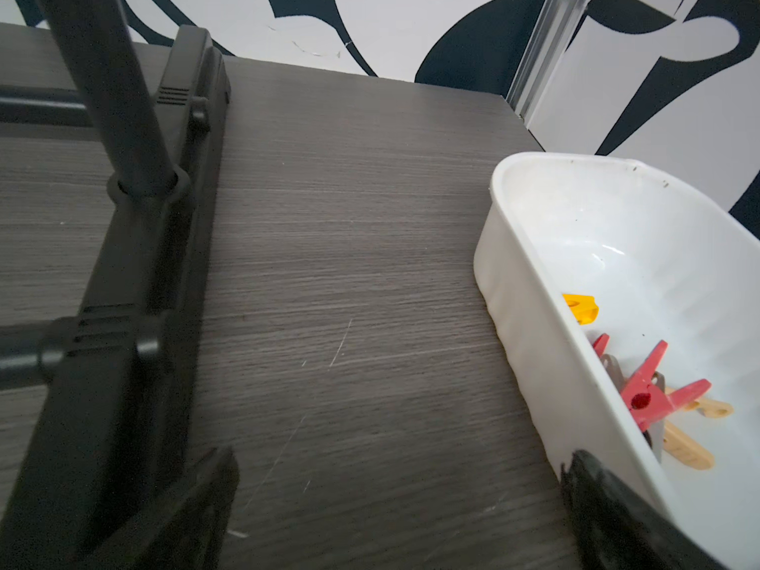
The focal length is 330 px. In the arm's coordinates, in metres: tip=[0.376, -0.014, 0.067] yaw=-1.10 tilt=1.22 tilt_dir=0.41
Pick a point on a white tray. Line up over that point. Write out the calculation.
White tray: pixel (602, 228)
Going straight down, the gripper lands at: (390, 504)
Gap right in the image ≈ 0.142 m
Gap up in the image ≈ 0.159 m
Image right, in the arm's axes = (cos(yaw), sin(yaw)) = (cos(-1.10), sin(-1.10)) = (0.454, -0.891)
Image up, in the arm's axes = (-sin(yaw), cos(yaw)) = (0.891, 0.454)
Move = gap right · image right + gap up · image up = 0.142 · (0.454, -0.891) + 0.159 · (0.891, 0.454) = (0.206, -0.054) m
Target = tip + move = (0.376, -0.014) + (0.206, -0.054) = (0.582, -0.068) m
Distance to move = √(0.206² + (-0.054)²) = 0.213 m
Lined up before moving (within 0.02 m)? 0.213 ≥ 0.02, so no
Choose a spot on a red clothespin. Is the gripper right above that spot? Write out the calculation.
Red clothespin: pixel (648, 402)
Going straight down, the gripper lands at: (390, 504)
Gap right in the image ≈ 0.123 m
Gap up in the image ≈ 0.041 m
Image right, in the arm's axes = (cos(yaw), sin(yaw)) = (cos(-1.10), sin(-1.10)) = (0.454, -0.891)
Image up, in the arm's axes = (-sin(yaw), cos(yaw)) = (0.891, 0.454)
Move = gap right · image right + gap up · image up = 0.123 · (0.454, -0.891) + 0.041 · (0.891, 0.454) = (0.092, -0.091) m
Target = tip + move = (0.376, -0.014) + (0.092, -0.091) = (0.468, -0.105) m
Distance to move = √(0.092² + (-0.091)²) = 0.129 m
Lined up (within 0.02 m)? 0.129 ≥ 0.02, so no
